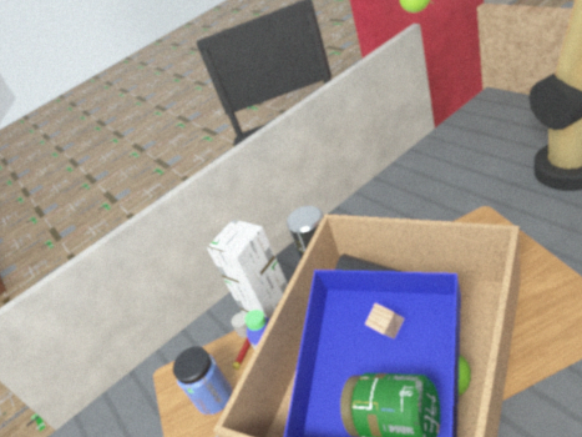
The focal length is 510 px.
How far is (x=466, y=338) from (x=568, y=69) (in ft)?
1.435

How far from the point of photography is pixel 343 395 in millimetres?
625

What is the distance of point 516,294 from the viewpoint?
0.771 meters

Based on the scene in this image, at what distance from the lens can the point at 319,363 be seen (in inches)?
28.84

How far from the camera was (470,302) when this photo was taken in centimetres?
81.2

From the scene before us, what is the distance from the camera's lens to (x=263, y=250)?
2.681ft

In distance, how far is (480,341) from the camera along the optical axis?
758 mm

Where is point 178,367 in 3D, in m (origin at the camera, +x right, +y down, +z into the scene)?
(-0.166, 0.220, 0.752)

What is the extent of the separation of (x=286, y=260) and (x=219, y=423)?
0.416 metres

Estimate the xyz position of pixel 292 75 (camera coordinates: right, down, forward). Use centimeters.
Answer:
(0.3, -52.1, 187.9)

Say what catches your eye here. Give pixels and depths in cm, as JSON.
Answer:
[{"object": "bin", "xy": [365, 348], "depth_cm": 72.2}, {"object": "cube", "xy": [384, 321], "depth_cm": 69.5}, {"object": "jar", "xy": [202, 380], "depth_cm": 74.3}, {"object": "box", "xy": [249, 267], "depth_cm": 79.8}]

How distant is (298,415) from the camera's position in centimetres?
67.1

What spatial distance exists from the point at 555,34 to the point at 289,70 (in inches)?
38.70

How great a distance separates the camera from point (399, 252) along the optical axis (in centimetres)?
86.8

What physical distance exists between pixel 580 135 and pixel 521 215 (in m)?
0.159
